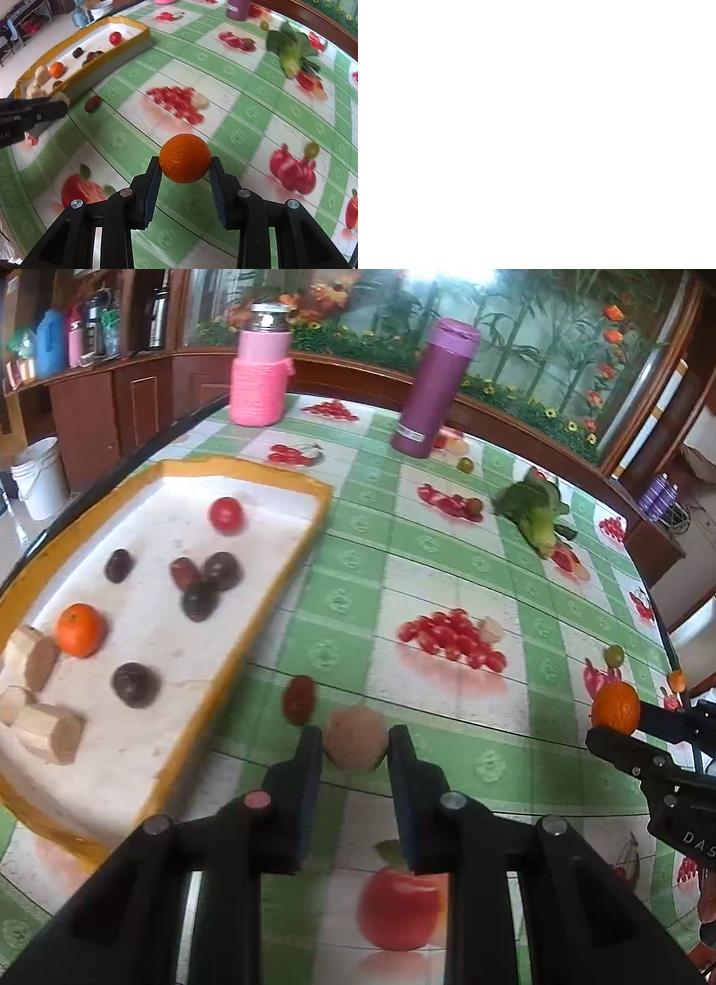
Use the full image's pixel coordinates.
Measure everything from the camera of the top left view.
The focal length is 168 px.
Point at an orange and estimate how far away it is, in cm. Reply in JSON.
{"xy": [185, 161], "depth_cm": 9.9}
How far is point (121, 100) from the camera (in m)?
0.243
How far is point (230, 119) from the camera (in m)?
0.226
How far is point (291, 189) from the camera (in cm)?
17.3
